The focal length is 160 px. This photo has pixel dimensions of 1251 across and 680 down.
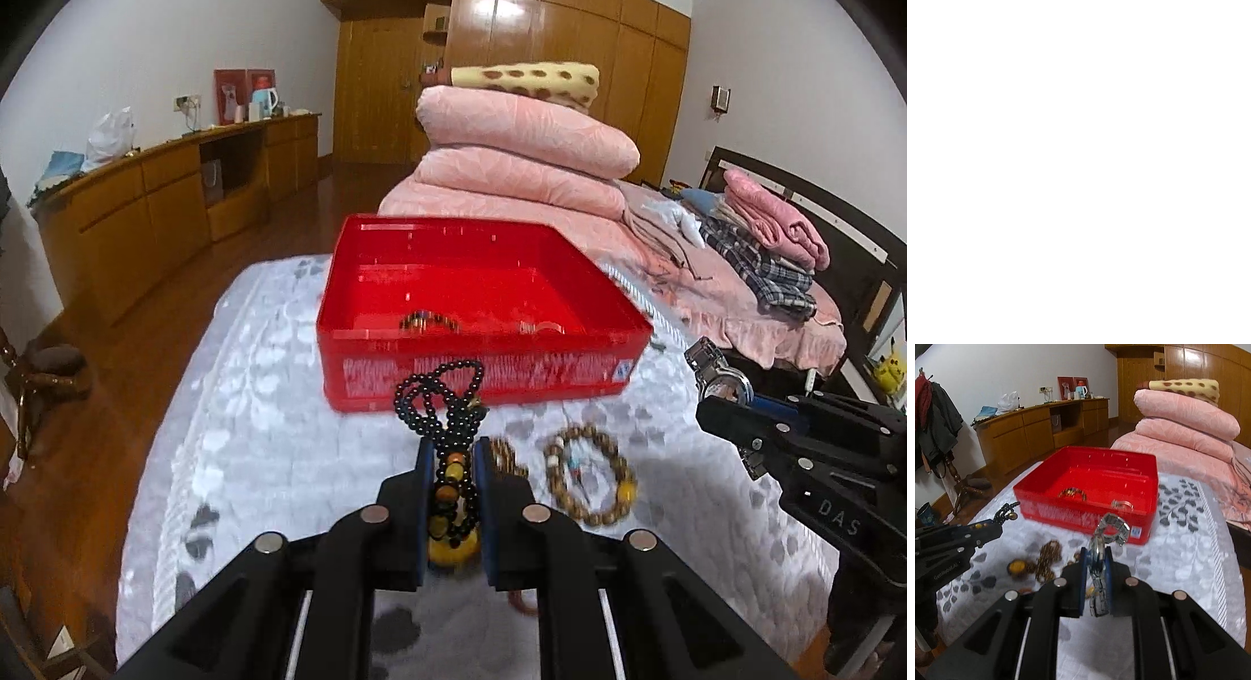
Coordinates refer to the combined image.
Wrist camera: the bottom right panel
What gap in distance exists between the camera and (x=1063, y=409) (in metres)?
1.958

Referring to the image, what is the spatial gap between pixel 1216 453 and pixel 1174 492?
0.648 m

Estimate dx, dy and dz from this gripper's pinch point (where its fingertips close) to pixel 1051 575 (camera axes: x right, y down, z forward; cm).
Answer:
(-5.7, 5.0, 7.9)

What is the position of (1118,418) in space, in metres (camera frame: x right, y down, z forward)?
(0.868, -2.416, 3.535)

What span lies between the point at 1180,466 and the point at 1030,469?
0.638 m

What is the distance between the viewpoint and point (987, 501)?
4.358ft

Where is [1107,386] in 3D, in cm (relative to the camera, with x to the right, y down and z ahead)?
(48.5, -285.7, 275.0)

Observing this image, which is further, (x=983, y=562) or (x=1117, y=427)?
(x=1117, y=427)

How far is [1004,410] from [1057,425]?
2.470ft

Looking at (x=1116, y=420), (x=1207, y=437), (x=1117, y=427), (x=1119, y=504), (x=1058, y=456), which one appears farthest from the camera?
(x=1116, y=420)

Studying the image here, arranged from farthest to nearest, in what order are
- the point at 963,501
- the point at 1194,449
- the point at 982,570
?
the point at 963,501
the point at 1194,449
the point at 982,570

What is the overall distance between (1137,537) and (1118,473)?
0.762ft

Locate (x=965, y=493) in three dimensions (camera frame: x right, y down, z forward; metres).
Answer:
(-1.203, -0.194, 1.286)

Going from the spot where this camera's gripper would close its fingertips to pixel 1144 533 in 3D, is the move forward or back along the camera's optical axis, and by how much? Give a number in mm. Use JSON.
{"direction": "forward", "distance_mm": 89}

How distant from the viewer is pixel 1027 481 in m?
0.308

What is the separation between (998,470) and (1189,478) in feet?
5.549

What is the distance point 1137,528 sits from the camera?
0.707 ft

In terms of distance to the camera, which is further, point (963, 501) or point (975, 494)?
point (975, 494)

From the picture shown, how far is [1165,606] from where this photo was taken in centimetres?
5.7

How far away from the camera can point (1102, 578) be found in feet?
0.341

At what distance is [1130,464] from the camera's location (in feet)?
1.266

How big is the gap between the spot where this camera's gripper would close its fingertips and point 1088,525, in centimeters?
12.0

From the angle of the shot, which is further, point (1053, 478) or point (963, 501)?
point (963, 501)

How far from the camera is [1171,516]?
0.276 metres

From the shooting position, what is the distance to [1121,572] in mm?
82

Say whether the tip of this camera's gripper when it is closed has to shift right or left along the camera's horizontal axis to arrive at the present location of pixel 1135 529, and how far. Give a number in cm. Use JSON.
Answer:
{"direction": "right", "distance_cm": 6.3}

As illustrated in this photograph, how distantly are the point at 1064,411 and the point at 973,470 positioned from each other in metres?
1.509
